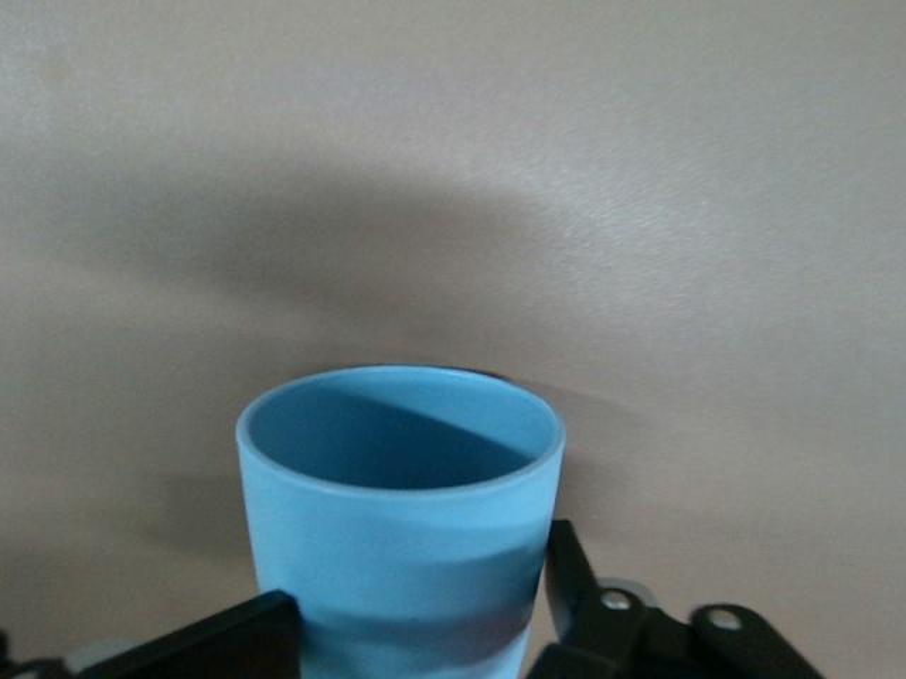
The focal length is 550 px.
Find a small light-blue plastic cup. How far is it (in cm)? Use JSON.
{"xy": [422, 587], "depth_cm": 11.6}
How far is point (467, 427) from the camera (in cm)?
17.1
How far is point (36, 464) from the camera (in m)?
0.174
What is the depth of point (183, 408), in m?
0.169
